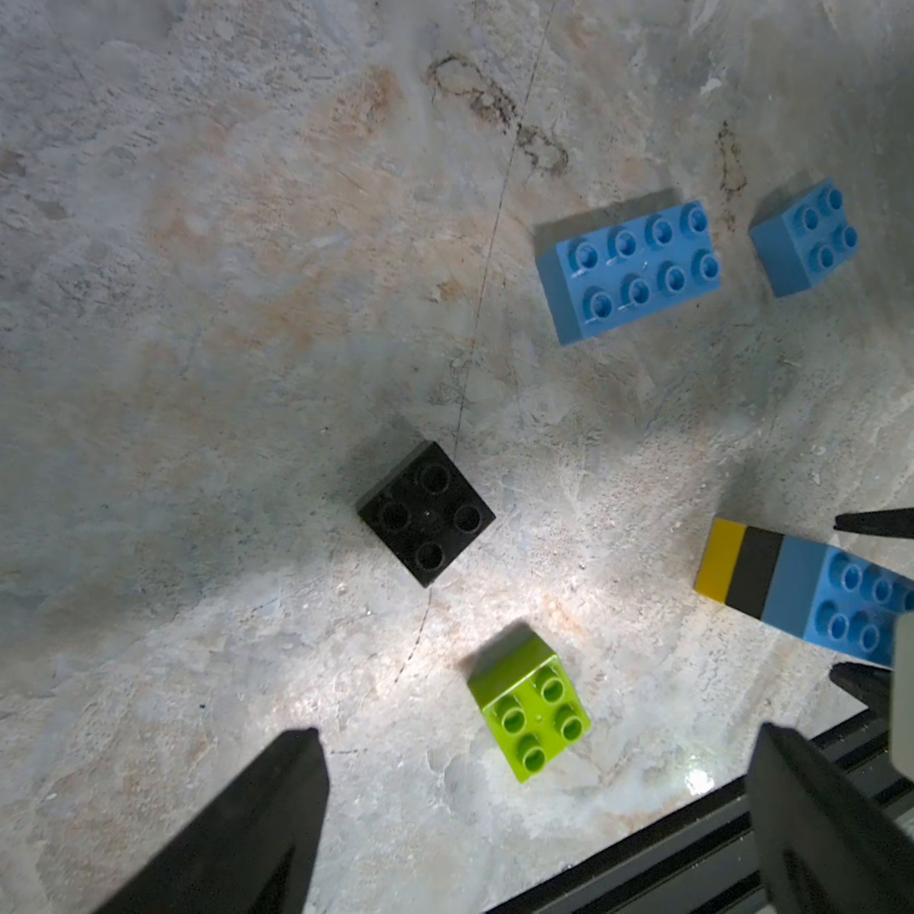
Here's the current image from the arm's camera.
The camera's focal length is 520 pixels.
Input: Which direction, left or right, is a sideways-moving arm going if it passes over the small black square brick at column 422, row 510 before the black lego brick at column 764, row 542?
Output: Right
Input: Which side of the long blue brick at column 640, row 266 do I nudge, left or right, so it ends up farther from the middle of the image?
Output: Left
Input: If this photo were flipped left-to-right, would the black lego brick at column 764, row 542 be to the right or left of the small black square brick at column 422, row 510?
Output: Left
